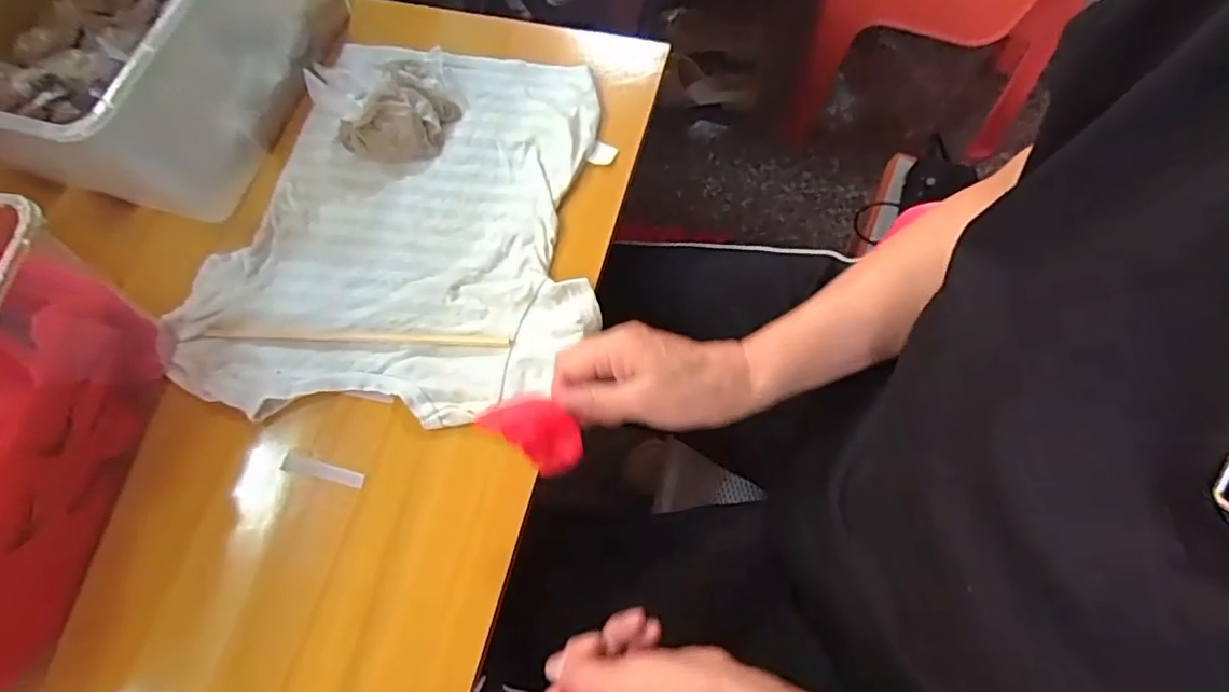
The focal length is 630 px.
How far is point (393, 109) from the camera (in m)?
0.48
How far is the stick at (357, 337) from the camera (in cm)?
45.7
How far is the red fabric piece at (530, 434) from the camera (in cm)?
36.7
